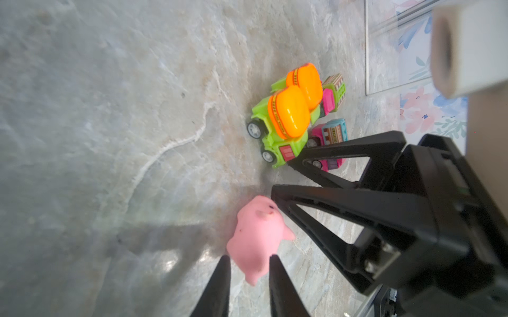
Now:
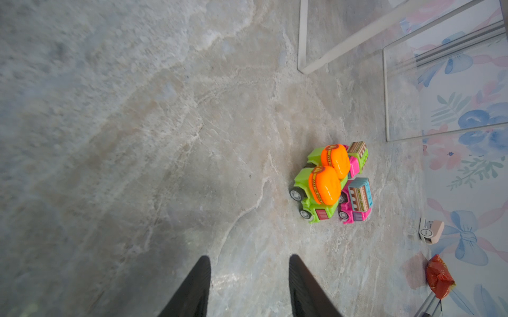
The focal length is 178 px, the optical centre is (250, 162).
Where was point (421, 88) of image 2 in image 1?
[400, 50]
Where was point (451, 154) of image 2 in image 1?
[425, 116]
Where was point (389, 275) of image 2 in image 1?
hidden
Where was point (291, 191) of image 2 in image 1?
[249, 125]
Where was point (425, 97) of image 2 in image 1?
[404, 59]
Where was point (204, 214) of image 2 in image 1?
[96, 136]
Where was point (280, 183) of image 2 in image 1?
[232, 114]
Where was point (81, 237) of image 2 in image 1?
out of view
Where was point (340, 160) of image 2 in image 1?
[309, 81]
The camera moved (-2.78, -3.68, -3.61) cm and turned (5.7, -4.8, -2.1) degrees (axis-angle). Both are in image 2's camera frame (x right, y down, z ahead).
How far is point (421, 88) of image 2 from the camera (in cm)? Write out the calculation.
Same point in image 1: (400, 50)
Lens distortion: small, but non-square pixels can throw off triangulation
Depth ≈ 66.1 cm
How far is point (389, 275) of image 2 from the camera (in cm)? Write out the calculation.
Same point in image 1: hidden, so can't triangulate
Depth ≈ 31.1 cm
